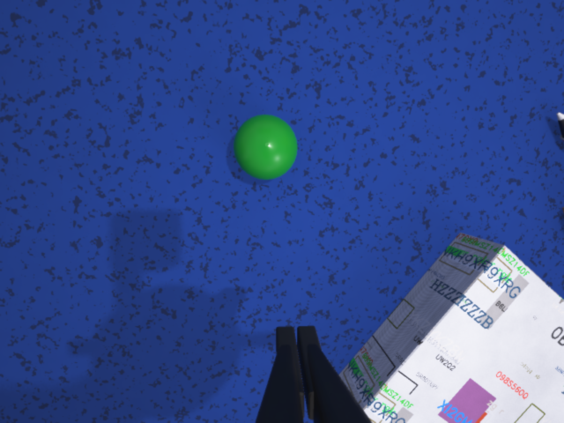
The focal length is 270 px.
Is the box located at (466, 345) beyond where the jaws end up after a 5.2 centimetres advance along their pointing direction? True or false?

true

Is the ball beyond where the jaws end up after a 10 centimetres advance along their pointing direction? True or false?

false

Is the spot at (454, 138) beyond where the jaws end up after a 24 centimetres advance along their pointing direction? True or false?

false

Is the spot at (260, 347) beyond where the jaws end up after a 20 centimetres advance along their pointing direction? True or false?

false

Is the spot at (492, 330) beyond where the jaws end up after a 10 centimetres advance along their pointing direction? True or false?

false

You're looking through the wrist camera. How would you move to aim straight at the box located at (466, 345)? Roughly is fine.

The move is 13 centimetres to the right and 6 centimetres down.

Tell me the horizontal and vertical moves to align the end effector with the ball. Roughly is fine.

Approximately 1 centimetre to the left and 8 centimetres up.

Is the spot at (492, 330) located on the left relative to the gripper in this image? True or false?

false

